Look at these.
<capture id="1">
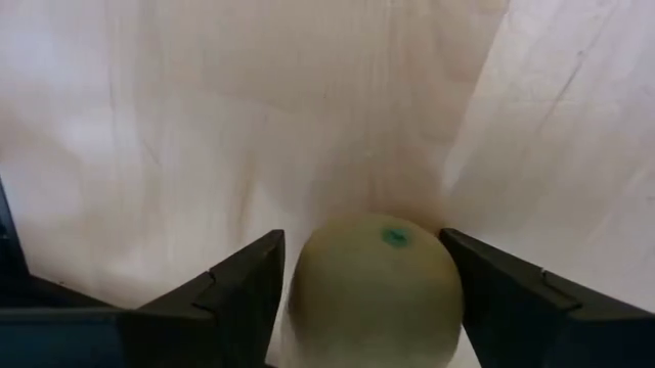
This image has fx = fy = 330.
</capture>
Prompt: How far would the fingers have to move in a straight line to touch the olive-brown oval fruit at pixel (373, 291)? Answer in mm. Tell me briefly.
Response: Approximately 31 mm.

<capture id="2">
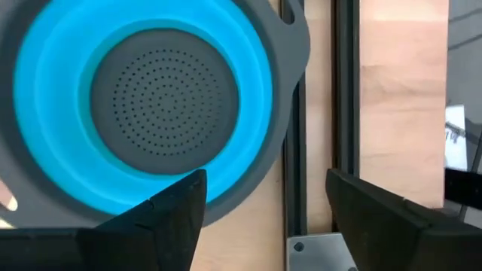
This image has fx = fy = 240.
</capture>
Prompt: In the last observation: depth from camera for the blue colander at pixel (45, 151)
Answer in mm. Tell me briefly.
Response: Looks like 177 mm.

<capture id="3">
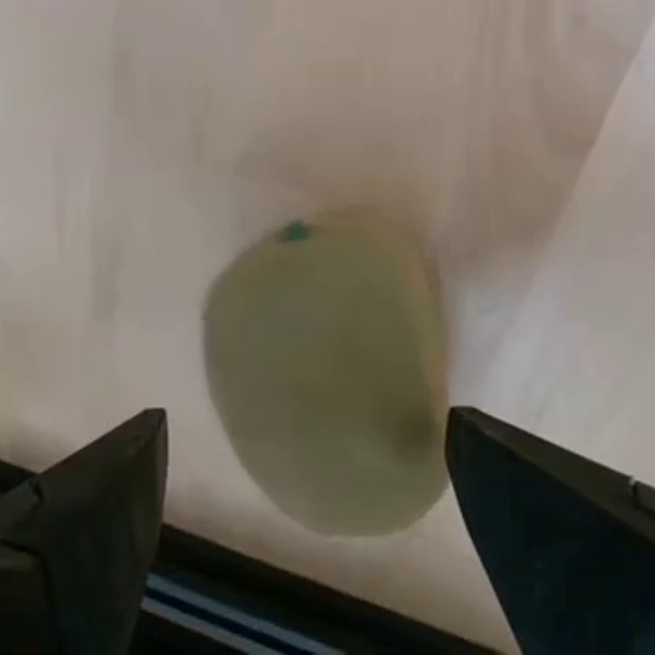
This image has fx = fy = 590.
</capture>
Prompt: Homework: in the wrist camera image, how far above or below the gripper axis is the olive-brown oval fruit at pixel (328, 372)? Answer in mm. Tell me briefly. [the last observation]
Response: Move 7 mm up.

